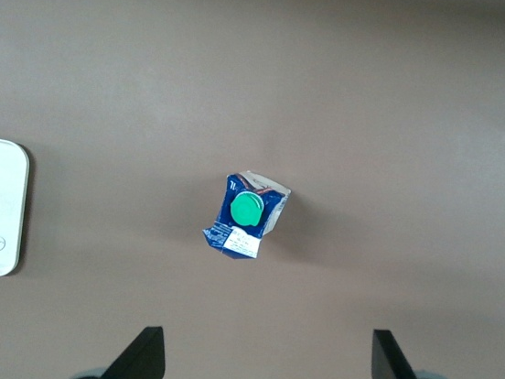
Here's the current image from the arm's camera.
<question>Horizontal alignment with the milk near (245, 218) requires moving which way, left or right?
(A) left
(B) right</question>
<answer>(A) left</answer>
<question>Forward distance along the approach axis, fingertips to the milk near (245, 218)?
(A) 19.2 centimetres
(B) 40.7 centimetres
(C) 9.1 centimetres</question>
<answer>(A) 19.2 centimetres</answer>
